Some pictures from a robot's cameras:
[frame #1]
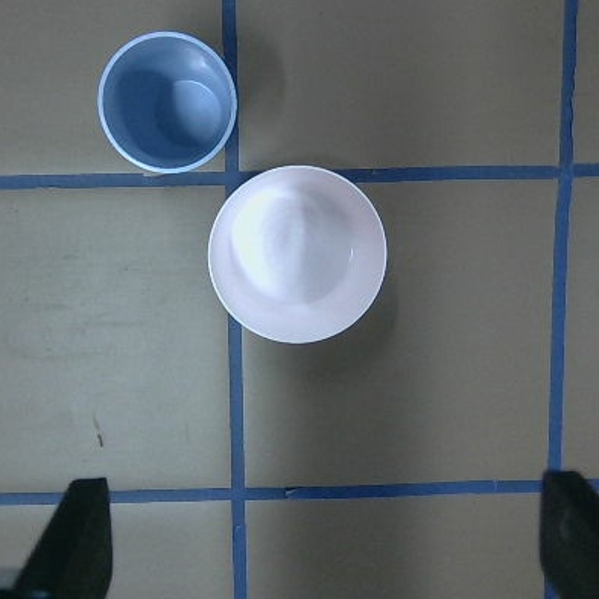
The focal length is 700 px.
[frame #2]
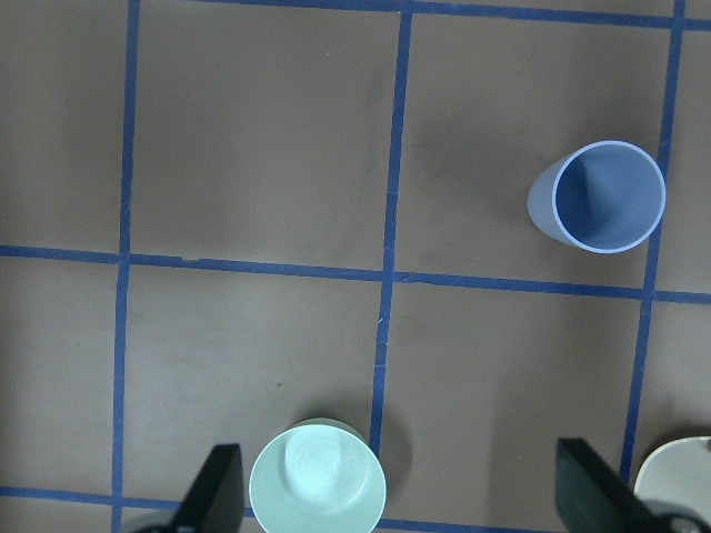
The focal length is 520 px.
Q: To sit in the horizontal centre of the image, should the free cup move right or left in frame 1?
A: right
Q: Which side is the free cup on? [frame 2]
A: right
